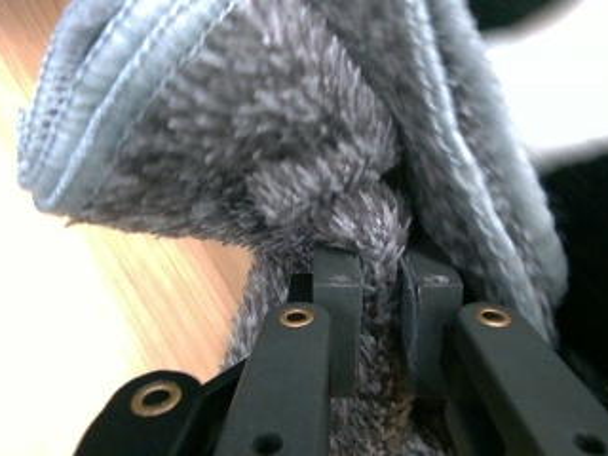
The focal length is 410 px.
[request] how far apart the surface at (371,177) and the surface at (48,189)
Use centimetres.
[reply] 6.0 cm
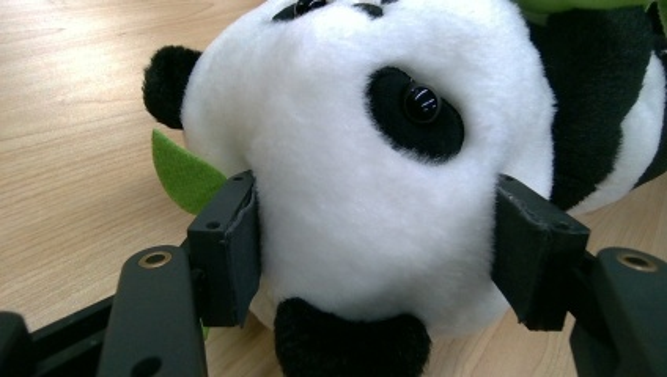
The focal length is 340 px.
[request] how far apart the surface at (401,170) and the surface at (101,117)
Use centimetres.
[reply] 16.1 cm
